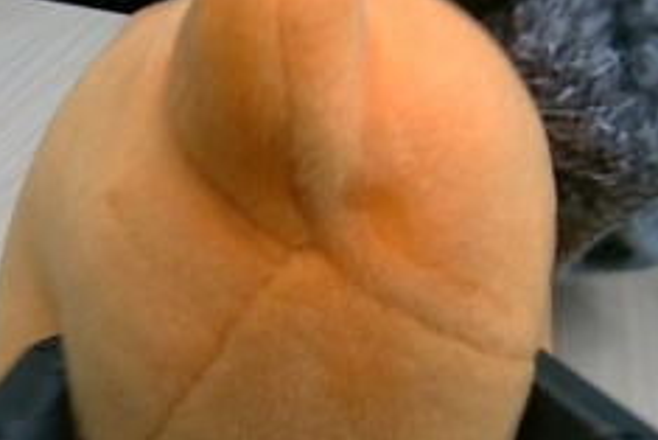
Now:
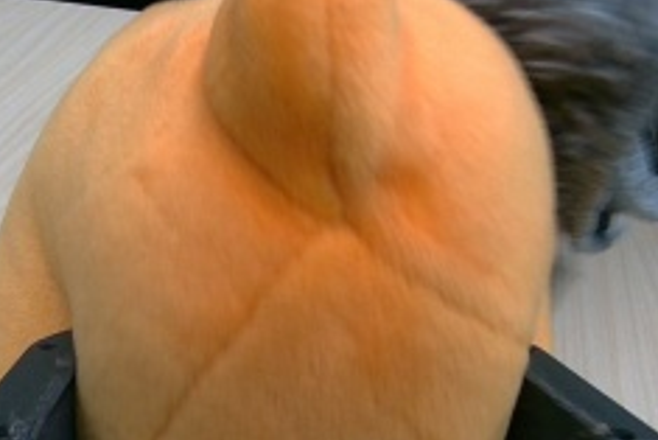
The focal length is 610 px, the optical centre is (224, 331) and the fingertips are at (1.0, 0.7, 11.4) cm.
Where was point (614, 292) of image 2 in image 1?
[630, 334]
